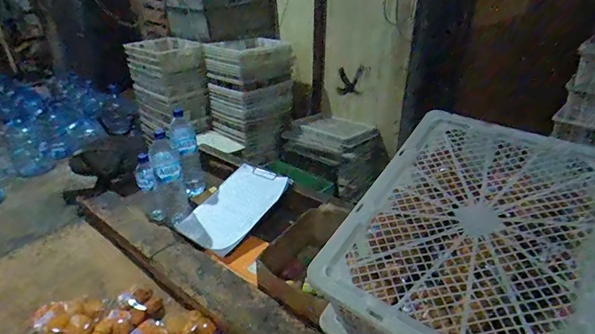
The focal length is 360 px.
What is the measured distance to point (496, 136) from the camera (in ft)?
2.298

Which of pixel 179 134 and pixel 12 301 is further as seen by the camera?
pixel 179 134

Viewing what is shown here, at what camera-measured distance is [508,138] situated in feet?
2.263

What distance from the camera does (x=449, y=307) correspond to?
1.559 ft

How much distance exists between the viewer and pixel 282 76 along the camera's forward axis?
252.3 cm

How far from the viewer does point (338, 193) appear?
2.446m

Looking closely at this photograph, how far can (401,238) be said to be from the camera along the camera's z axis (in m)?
0.569

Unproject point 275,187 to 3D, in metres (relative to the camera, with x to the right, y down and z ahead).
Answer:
(-0.073, 0.068, 1.185)

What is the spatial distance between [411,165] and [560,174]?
0.244 metres

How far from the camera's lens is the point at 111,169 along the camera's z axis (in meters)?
2.379

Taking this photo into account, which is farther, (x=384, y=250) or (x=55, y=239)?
(x=55, y=239)

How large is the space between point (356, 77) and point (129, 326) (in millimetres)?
2124

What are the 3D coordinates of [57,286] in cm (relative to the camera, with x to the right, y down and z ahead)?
(-64.1, 31.9, 95.3)

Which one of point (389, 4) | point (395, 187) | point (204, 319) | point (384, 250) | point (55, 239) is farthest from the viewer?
point (389, 4)

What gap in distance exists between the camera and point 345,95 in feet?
8.938

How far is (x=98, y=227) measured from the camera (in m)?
1.169

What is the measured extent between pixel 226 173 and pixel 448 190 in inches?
37.94

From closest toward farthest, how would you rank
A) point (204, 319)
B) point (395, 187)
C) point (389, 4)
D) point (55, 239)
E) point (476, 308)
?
point (476, 308), point (395, 187), point (204, 319), point (55, 239), point (389, 4)

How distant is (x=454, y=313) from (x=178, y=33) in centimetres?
273.5

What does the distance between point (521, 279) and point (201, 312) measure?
671 mm

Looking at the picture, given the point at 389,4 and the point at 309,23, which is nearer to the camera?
the point at 389,4

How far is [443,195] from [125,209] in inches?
39.00

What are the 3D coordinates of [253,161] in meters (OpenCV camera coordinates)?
(-0.313, -0.040, 2.535)
